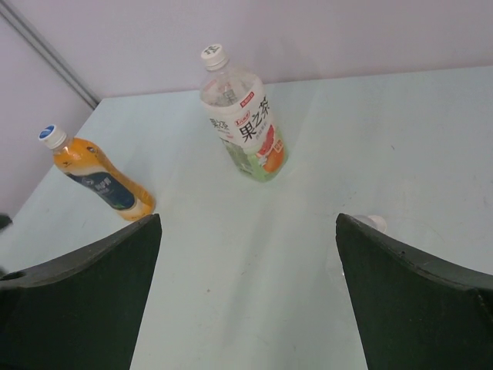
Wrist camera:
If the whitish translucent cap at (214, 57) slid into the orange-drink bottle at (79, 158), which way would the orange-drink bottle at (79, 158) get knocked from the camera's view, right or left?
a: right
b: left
b
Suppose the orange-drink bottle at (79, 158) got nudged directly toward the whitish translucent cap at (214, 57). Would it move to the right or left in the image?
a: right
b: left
a
